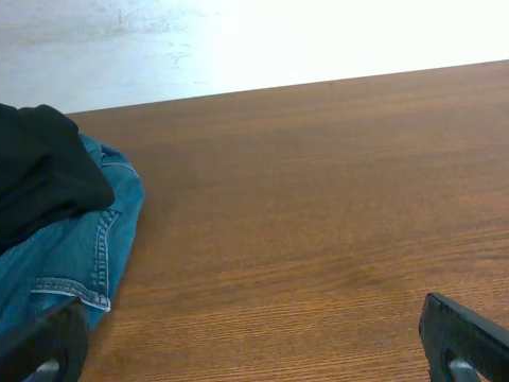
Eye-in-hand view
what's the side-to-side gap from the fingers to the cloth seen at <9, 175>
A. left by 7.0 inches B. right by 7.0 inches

A. left by 7.0 inches

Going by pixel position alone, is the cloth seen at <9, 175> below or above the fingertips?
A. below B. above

B. above

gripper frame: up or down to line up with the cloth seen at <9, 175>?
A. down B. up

A. down

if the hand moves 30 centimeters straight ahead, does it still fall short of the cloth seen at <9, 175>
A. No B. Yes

A. No

